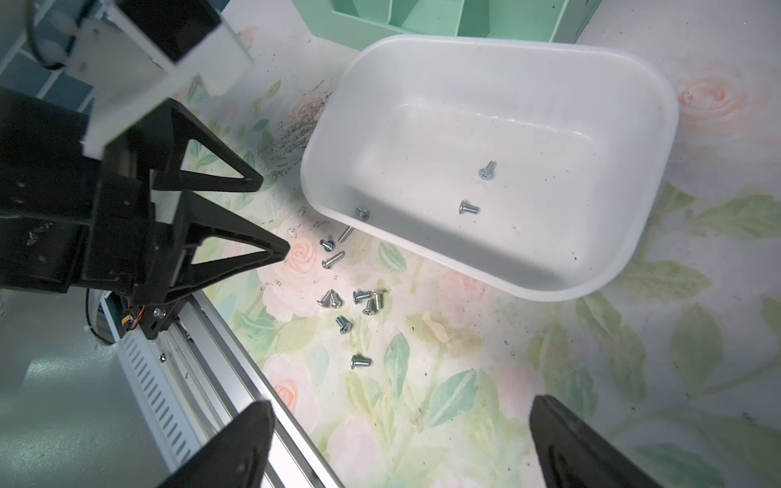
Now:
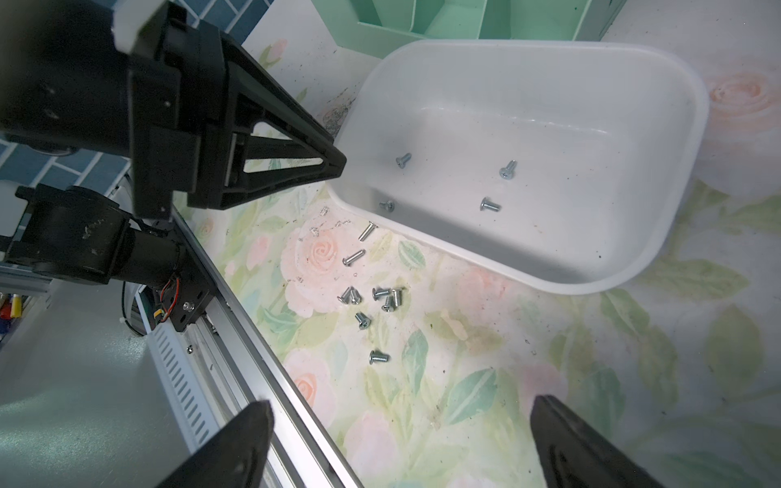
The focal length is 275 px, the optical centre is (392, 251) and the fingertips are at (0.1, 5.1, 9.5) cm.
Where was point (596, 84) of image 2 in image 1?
[572, 86]
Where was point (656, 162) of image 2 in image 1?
[629, 165]
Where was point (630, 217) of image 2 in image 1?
[604, 219]
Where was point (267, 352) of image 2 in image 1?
[245, 358]
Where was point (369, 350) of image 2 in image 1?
[351, 355]
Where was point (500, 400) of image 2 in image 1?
[481, 401]
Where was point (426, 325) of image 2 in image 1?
[407, 328]
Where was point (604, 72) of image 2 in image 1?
[580, 75]
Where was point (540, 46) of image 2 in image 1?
[516, 46]
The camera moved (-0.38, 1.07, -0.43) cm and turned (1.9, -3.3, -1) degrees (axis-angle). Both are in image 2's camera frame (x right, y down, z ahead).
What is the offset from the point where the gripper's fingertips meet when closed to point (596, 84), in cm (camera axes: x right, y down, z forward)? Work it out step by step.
Match in image 1: (572, 86)
Lens distortion: small
Without the rotation = (572, 86) rotated by (-1.9, 3.3, 1) degrees = (595, 95)
Shift in y = 95 - 84 = 11 px
Pixels from centre = 95 - 251 = -156 px
Depth = (focal length * move down - pixels from centre * move ahead) / shift = (275 * 1.07 - (-156) * (-0.43)) / 11 = (294.25 - 67.08) / 11 = 227.17 / 11 = 20.7 cm
Right of the camera: about 15.4 cm
Down from the camera: about -11.8 cm
From the fingertips = (right, down, depth) - fingertips = (15.4, -11.8, 20.7) - (0.1, 5.1, 9.5) = (15.3, -16.9, 11.2) cm
Between the fingers? no
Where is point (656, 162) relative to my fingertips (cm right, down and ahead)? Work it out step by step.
Match in image 1: (629, 165)
Lens distortion: small
Without the rotation = (629, 165) rotated by (-1.9, 3.3, 1) degrees = (657, 175)
Shift in y = 175 - 162 = 13 px
Pixels from centre = 175 - 251 = -76 px
Depth = (focal length * move down - pixels from centre * move ahead) / shift = (275 * 1.07 - (-76) * (-0.43)) / 13 = (294.25 - 32.68) / 13 = 261.57 / 13 = 20.1 cm
Right of the camera: about 19.4 cm
Down from the camera: about -6.1 cm
From the fingertips = (right, down, depth) - fingertips = (19.4, -6.1, 20.1) - (0.1, 5.1, 9.5) = (19.3, -11.2, 10.6) cm
Between the fingers? no
